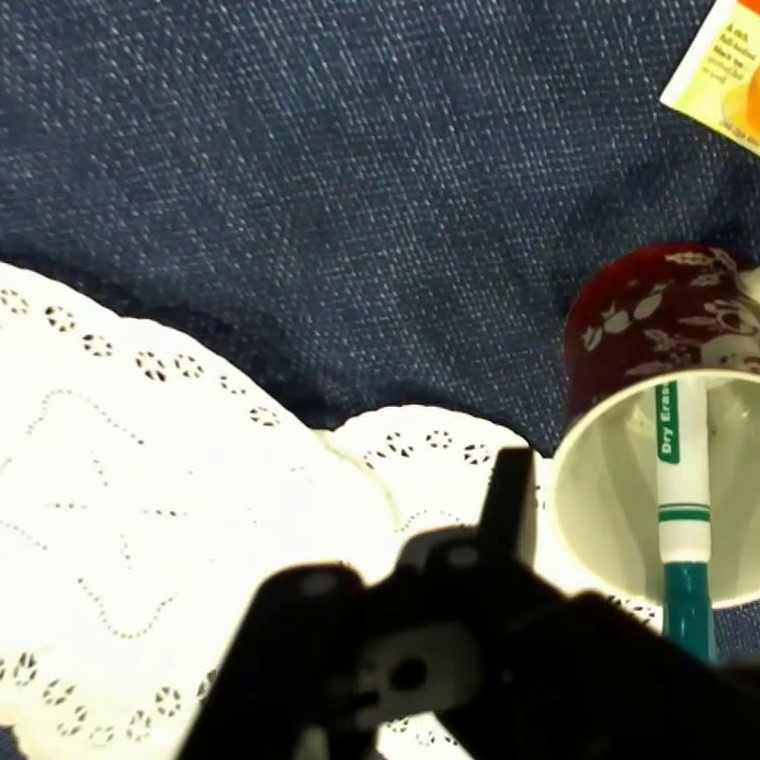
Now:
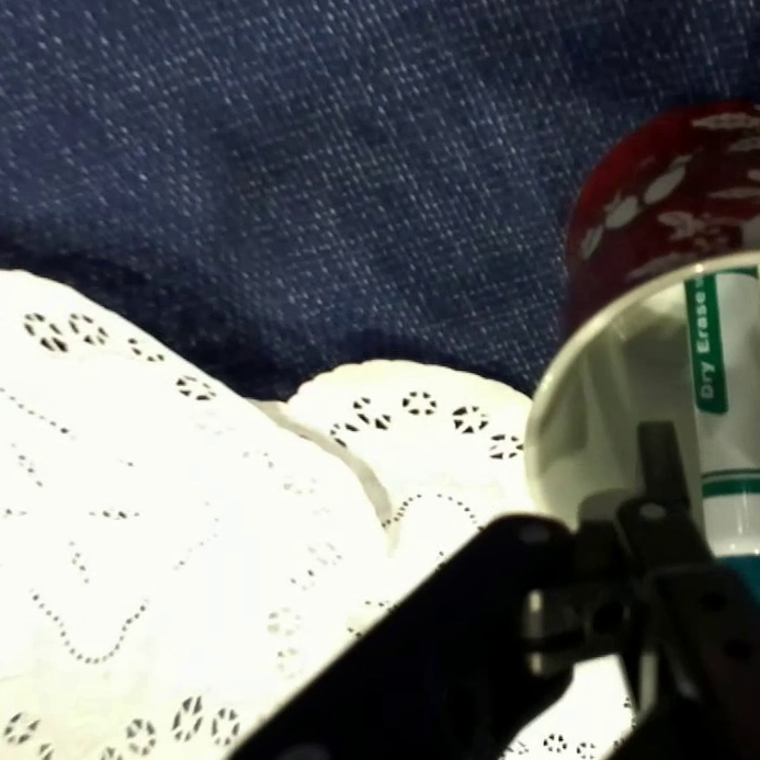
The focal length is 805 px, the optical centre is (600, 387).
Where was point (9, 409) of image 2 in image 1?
[97, 422]
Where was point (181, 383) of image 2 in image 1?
[253, 412]
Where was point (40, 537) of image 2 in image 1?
[93, 529]
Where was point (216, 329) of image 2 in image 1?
[282, 370]
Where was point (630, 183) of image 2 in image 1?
[621, 298]
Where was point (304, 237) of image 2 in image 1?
[369, 310]
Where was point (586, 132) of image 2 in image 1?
[588, 253]
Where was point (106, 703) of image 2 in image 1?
[138, 673]
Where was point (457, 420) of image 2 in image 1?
[467, 454]
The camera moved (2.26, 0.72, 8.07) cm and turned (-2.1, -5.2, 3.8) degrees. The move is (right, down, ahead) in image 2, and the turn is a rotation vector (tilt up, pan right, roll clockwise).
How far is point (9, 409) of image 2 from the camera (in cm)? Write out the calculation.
Same point in image 1: (97, 422)
Lens distortion: small
With the camera's turn undone = (97, 422) rotated by (2.1, 5.2, -3.8) degrees = (196, 421)
Shift in x = 196 - 9 = 187 px
Pixels from centre = 196 - 600 = -404 px
Depth = (focal length · move right - pixels from centre · move ahead) / shift = (805 · 2.26 - (-404) · 8.07) / 187 = (1819.3 - (-3260.28)) / 187 = 5079.58 / 187 = 27.2 cm
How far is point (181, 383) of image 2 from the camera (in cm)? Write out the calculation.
Same point in image 1: (253, 412)
Lens distortion: small
With the camera's turn undone = (253, 412) rotated by (2.1, 5.2, -3.8) degrees = (338, 402)
Shift in x = 338 - 181 = 157 px
Pixels from centre = 338 - 600 = -262 px
Depth = (focal length · move right - pixels from centre · move ahead) / shift = (805 · 2.26 - (-262) · 8.07) / 157 = (1819.3 - (-2114.34)) / 157 = 3933.64 / 157 = 25.1 cm
